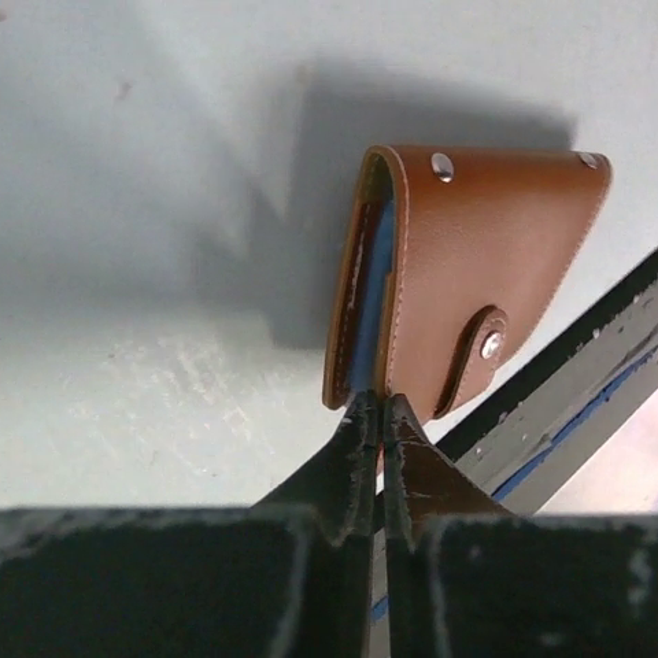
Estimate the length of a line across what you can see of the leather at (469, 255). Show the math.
Actual span ≈ 7.9 cm
Edges: (446, 412), (486, 149)
Apparent span = √((486 - 446)² + (412 - 149)²) = 266 px
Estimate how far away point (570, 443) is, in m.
0.34
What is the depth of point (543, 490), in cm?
34.7
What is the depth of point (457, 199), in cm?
13.8
